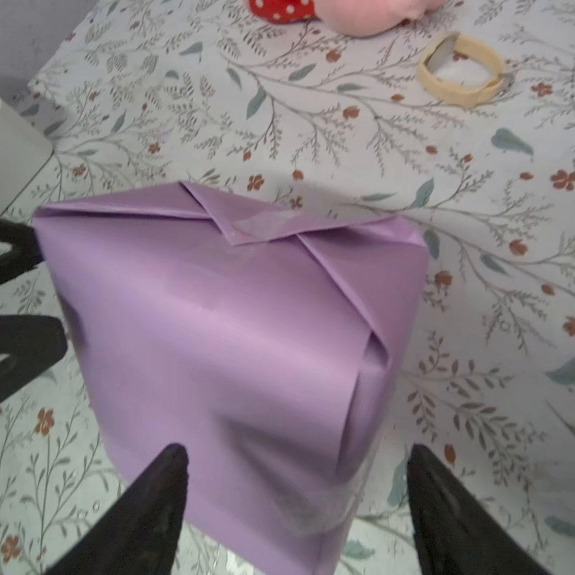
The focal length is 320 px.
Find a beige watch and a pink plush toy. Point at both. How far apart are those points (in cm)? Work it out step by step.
Beige watch: at (458, 94), depth ≈ 25.6 cm
Pink plush toy: at (372, 18), depth ≈ 28.1 cm
Difference across the image ≈ 9.9 cm
Depth difference = 28.1 − 25.6 = 2.5 cm
Total distance = √(difference across the image² + depth difference²) = √(9.9² + 2.5²) = 10.2 cm
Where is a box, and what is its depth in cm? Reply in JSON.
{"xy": [241, 308], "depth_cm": 9.0}
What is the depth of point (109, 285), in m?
0.104
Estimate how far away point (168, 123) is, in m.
0.341
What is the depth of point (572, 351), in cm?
19.2
